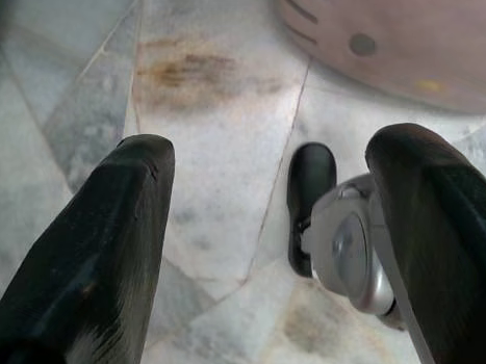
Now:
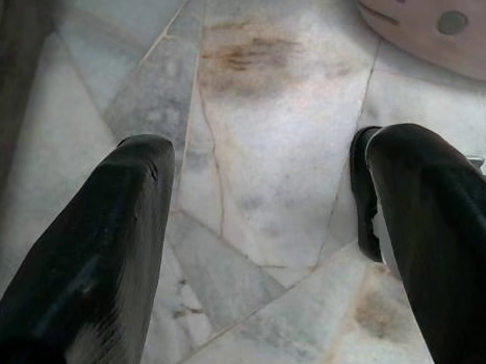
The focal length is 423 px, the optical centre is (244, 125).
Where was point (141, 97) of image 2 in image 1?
[78, 112]
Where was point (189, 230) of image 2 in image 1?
hidden
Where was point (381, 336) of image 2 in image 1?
[309, 350]
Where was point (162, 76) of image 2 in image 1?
[99, 91]
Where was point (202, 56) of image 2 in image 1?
[137, 72]
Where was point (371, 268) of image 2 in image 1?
[300, 283]
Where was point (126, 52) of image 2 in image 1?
[64, 68]
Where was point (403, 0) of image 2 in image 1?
[316, 21]
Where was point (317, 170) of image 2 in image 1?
[248, 185]
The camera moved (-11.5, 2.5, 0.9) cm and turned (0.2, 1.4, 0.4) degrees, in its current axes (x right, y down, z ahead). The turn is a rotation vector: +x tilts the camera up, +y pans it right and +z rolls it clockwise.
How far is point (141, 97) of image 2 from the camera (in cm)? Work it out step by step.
In image 1: (78, 112)
Lens distortion: small
Corrected for the turn = (78, 112) rotated by (-0.2, -1.4, -0.4) degrees = (66, 115)
Disparity in x = 66 - 141 = -75 px
Pixels from centre = 66 - 244 = -178 px
Depth = (focal length · move right - pixels from centre · move ahead) / disparity = (423 · (-11.5) - (-178) · 0.9) / (-75) = (-4864.5 - (-160.2)) / (-75) = -4704.3 / (-75) = 62.7 cm
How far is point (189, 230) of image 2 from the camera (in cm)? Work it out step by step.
In image 1: hidden, so can't triangulate
Estimated depth ≈ 62.2 cm
